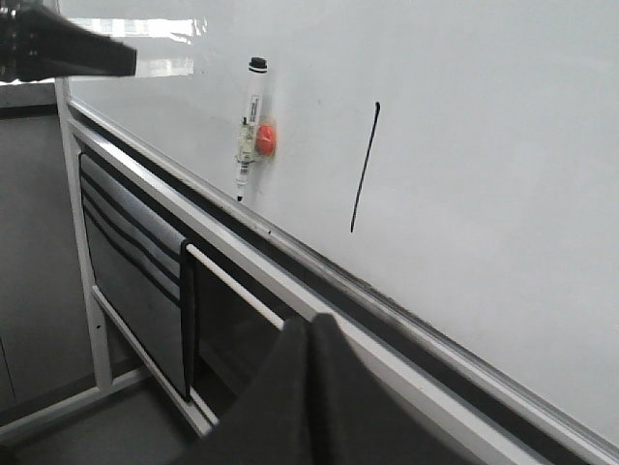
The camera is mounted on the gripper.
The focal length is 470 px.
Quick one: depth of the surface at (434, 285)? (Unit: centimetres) 32.8 centimetres.
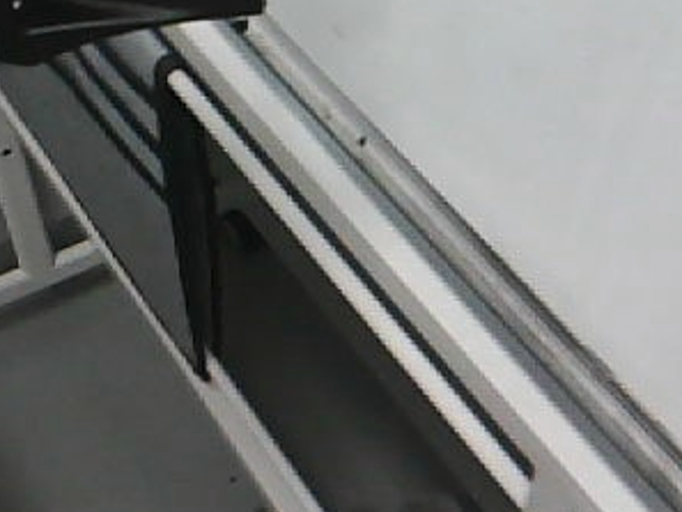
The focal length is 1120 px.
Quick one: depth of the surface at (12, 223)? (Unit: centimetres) 129.0 centimetres.
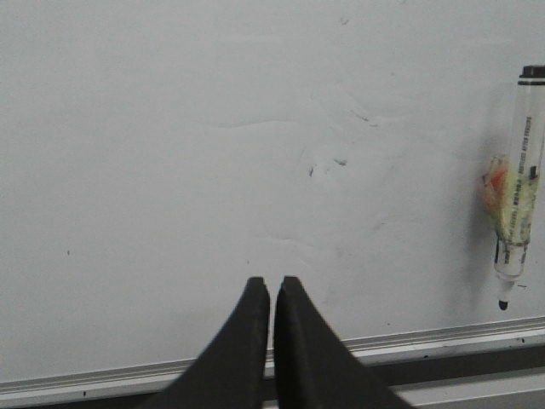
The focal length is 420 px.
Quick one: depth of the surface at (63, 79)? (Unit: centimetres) 21.9 centimetres.
